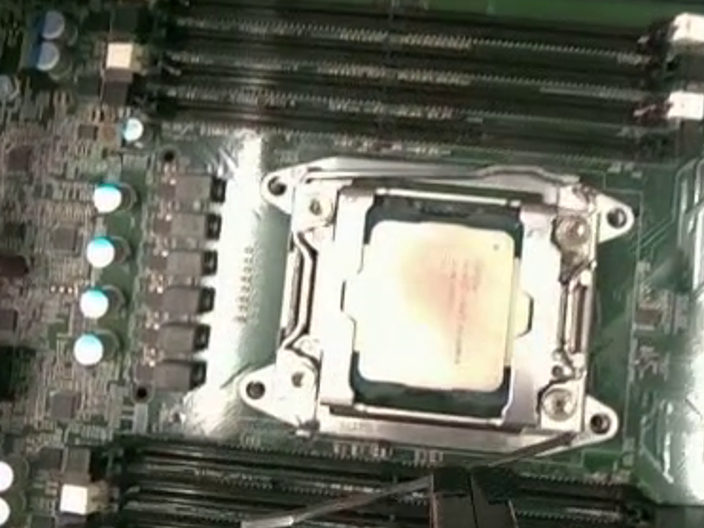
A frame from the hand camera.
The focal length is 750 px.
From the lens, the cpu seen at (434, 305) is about 7.9 inches away.
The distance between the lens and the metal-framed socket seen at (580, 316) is 7.8 inches.
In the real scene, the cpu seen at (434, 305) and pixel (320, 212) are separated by 1.6 inches, point to point.
